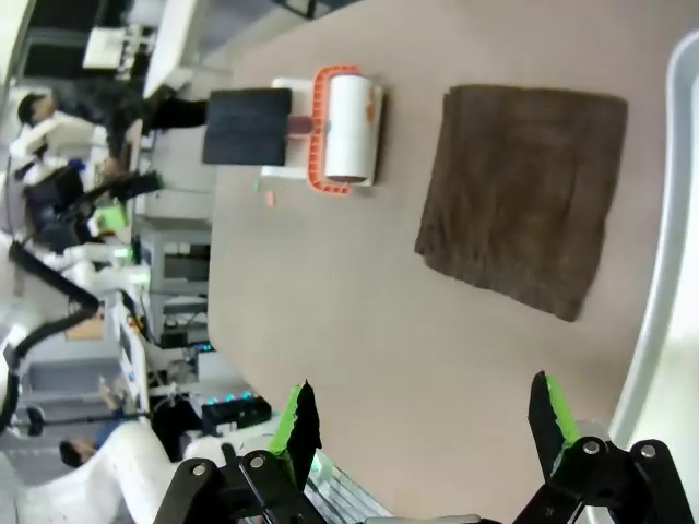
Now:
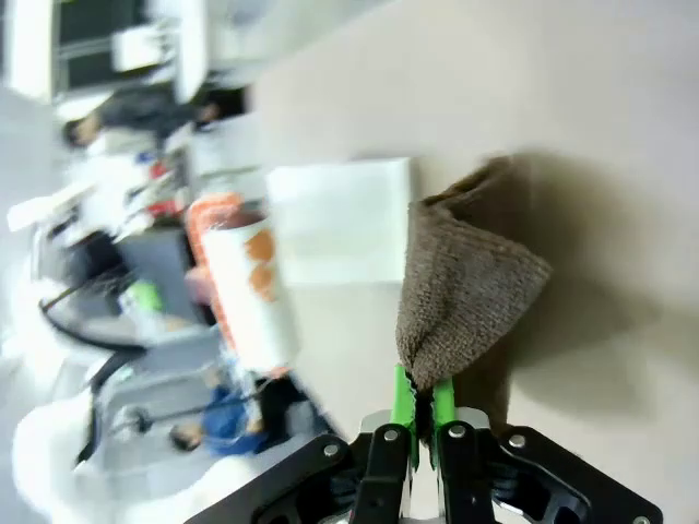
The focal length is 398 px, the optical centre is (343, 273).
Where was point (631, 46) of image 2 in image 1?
out of view
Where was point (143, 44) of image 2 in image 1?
[108, 46]
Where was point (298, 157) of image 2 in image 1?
hidden
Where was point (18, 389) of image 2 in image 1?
out of view
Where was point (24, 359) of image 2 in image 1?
out of view
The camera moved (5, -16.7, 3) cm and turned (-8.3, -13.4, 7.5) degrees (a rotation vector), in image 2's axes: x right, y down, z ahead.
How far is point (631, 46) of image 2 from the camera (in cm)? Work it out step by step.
Match in image 1: out of view, so can't triangulate
Estimated depth ≈ 13.0 cm
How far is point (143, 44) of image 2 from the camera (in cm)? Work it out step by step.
Match in image 1: (108, 46)
Lens distortion: too large to triangulate
Estimated depth ≈ 343.2 cm
